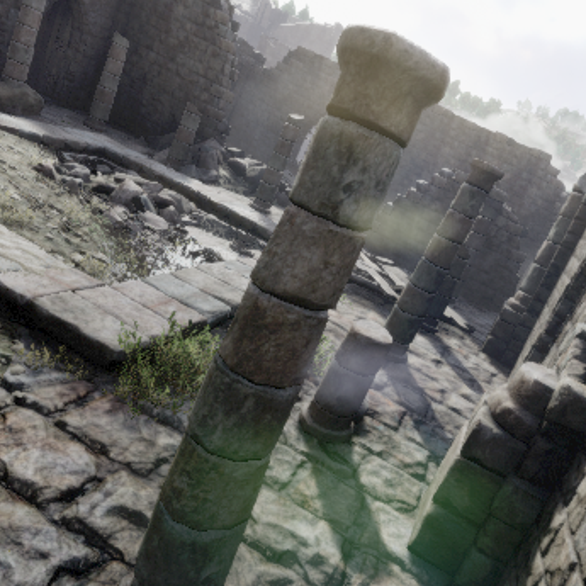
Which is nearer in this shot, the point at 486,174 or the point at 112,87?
the point at 486,174

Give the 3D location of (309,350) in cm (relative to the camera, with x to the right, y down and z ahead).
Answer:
(12, 34, 321)

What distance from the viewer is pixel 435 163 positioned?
27896 mm

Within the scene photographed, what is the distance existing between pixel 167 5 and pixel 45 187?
45.4ft

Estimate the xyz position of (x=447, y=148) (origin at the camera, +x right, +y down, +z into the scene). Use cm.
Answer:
(825, -762, 2755)

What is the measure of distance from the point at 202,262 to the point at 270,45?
163ft

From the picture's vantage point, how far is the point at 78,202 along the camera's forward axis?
12.1m

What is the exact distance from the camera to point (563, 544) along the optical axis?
3819mm

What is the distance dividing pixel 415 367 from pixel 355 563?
5.49 m

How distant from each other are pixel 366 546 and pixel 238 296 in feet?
15.7

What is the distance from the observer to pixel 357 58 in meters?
2.68

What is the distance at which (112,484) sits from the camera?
199 inches

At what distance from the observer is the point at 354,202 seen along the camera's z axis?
2850 mm

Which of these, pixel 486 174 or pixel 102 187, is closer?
pixel 486 174

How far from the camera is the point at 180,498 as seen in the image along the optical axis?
340cm

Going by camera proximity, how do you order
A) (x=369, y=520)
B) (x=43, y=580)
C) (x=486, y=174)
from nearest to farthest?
1. (x=43, y=580)
2. (x=369, y=520)
3. (x=486, y=174)

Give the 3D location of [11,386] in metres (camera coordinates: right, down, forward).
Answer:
(-2.64, 0.90, 5.83)

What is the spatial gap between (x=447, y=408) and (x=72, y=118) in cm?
1774

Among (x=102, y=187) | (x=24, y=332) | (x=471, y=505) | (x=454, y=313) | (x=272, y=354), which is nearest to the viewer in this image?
(x=272, y=354)

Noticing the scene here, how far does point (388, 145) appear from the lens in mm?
2799

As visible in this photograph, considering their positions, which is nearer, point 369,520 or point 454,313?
point 369,520

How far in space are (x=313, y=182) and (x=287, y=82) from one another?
98.2 ft

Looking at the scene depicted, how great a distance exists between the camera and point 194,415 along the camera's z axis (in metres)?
3.41
